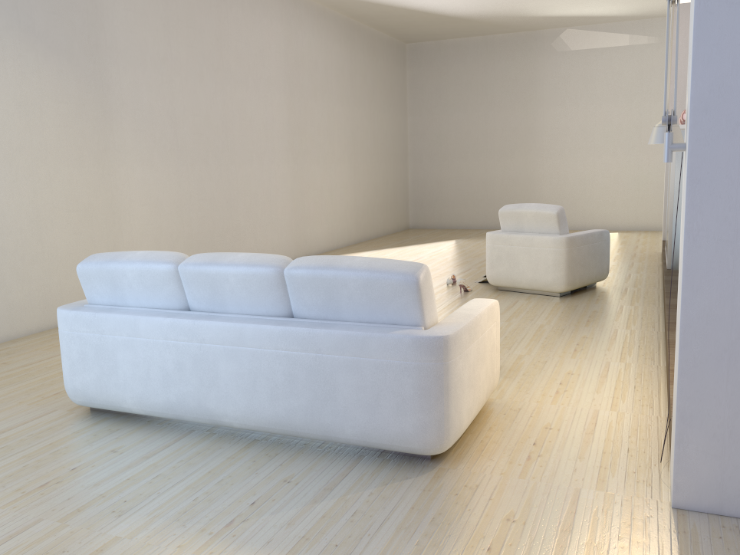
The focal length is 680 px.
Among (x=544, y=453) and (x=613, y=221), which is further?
(x=613, y=221)

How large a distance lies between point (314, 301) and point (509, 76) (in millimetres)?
10591

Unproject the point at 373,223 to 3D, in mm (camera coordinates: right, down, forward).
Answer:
(53, -947, 11907)

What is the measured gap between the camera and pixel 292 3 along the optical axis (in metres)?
9.05

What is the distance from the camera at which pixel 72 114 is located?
5.72m

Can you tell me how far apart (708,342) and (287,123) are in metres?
7.44

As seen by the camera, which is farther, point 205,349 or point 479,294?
point 479,294

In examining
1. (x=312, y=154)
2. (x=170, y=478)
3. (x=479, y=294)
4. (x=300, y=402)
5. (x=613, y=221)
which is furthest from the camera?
(x=613, y=221)

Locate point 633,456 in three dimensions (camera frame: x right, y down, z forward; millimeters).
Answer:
(1117, 758, 2886)

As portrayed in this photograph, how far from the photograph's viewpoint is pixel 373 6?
10.0m

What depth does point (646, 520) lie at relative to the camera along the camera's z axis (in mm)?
2374

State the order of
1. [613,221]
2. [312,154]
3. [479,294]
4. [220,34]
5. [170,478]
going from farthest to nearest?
[613,221], [312,154], [220,34], [479,294], [170,478]

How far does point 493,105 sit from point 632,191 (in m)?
2.95

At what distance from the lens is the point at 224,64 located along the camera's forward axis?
7.68 m

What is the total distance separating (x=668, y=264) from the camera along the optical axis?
22.0 feet

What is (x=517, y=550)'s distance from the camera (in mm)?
2207

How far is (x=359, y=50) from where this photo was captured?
11.1 meters

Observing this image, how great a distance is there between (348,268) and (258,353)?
1.86 ft

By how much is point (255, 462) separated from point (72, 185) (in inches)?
150

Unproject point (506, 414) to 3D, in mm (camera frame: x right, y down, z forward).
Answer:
(684, 686, 3410)

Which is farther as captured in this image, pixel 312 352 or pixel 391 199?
pixel 391 199

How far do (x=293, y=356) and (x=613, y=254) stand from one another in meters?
7.17

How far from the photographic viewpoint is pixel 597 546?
87.5 inches
